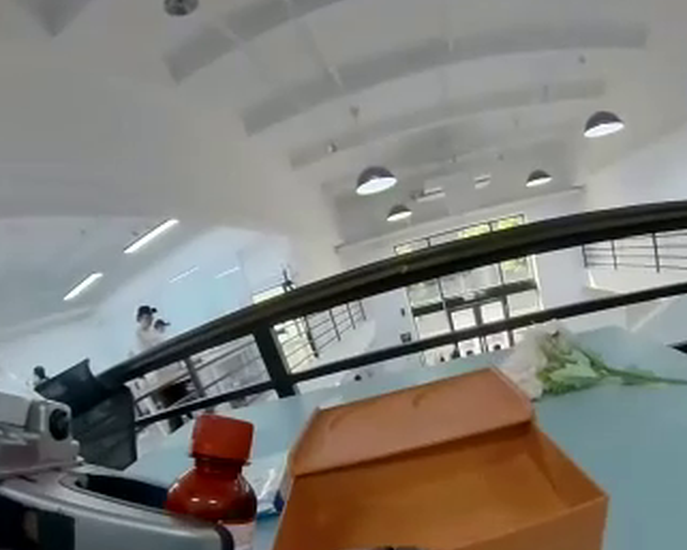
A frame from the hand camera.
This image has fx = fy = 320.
From where the picture was taken, the point at (315, 148) is about 471.8 cm away.
The estimated depth of the point at (330, 153) from the camera is 479.3 cm.
Ranking the point at (568, 452) and the point at (210, 538) by depth, the farther comes out as the point at (568, 452).
Relative to the camera, the point at (589, 538) sits at a depth of 12.3 cm.
The point at (315, 148) lies at a distance from the point at (330, 153) of about 21.7 cm.
The distance from the camera to the point at (615, 341) is 48.5 cm.
